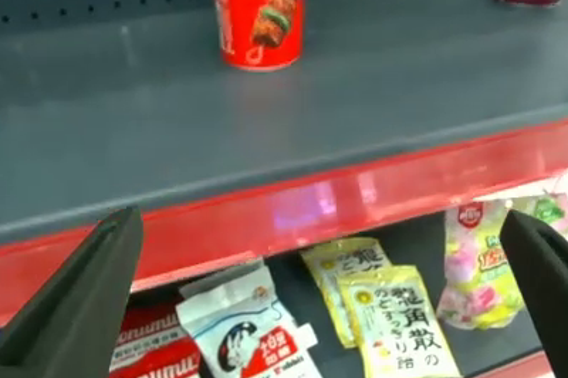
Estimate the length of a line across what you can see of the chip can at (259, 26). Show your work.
Physical span ~ 6.4 cm
Edge pixels: (219, 26), (301, 26)
Span in pixels = 301 - 219 = 82 px
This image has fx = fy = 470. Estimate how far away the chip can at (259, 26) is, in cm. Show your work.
Distance from the camera = focal length * physical span / span in pixels = 470 * 6.4 / 82 = 36.7 cm
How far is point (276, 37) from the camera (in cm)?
35.1
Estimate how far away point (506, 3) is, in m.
0.473
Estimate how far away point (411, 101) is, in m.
0.321
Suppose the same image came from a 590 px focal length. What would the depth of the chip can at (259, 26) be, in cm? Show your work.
Distance from the camera = focal length * physical span / span in pixels = 590 * 6.4 / 82 = 46.0 cm
